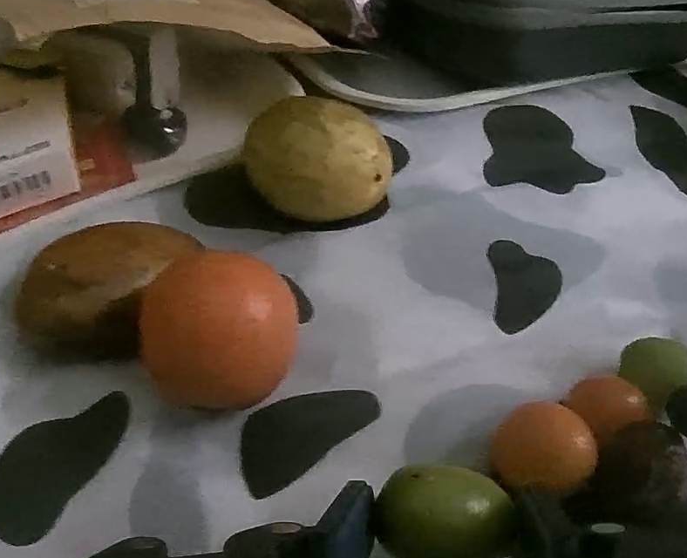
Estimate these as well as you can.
<question>In this picture, how far from the camera is the green fruit at (445, 533)?</question>
<answer>5.3 inches</answer>
<question>Along the viewing direction, how far away is pixel (486, 252)?</question>
<answer>10.4 inches</answer>
<question>how far away is pixel (250, 208) from the camera in this shot</question>
<answer>11.1 inches</answer>
<question>Given 30 inches, is pixel (81, 89) nearer the camera than that?</question>
<answer>yes</answer>
<question>I'd like to know which is nearer the camera: pixel (100, 458) or pixel (347, 260).</question>
<answer>pixel (100, 458)</answer>
<question>Which lies at the greater depth: pixel (402, 343) or pixel (164, 394)?</question>
<answer>pixel (402, 343)</answer>
<question>I need the actual distance from the green fruit at (445, 533) to pixel (402, 343), not the on-screen one.</question>
<answer>4.1 inches</answer>
<question>Roughly how far is pixel (81, 89) from pixel (486, 252) in the actual scene?</question>
<answer>9.3 inches</answer>
